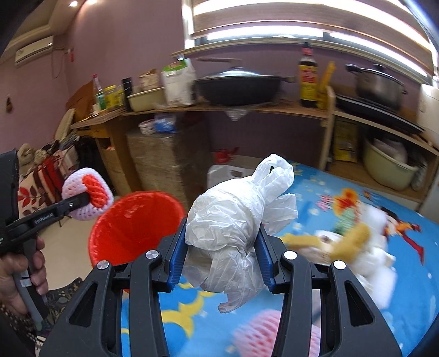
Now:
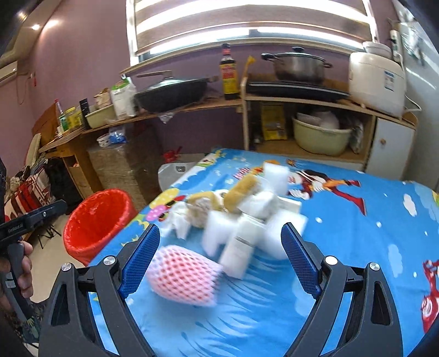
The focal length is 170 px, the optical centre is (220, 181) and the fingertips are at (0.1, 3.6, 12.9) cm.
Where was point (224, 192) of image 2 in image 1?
[326, 236]
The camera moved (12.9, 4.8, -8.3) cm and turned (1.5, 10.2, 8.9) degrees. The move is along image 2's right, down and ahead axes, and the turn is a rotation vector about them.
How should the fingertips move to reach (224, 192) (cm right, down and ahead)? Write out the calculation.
In image 1: (326, 236)
Lens distortion: too large to triangulate
Depth ≈ 33.2 cm
Right of the camera = (x - centre x) * depth / focal length = (224 - 220) * 33.2 / 170 = 0.8 cm
Down from the camera = (y - centre y) * depth / focal length = (192 - 181) * 33.2 / 170 = 2.1 cm
From the fingertips = (right, down, depth) - fingertips = (0.8, 2.1, 33.2) - (0.1, 3.6, 12.9) = (0.7, -1.5, 20.3) cm
Between the fingers? no
